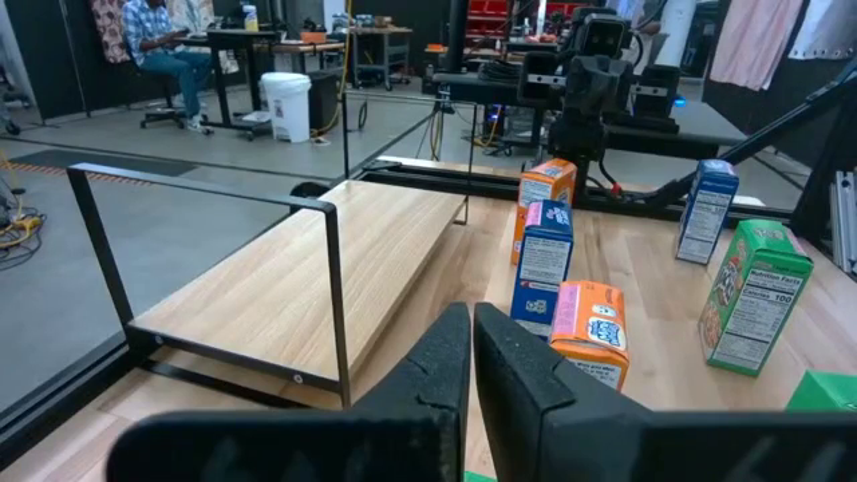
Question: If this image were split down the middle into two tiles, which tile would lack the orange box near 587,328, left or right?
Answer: Left.

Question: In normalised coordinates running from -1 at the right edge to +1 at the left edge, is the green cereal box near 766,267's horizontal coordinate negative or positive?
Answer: Negative.

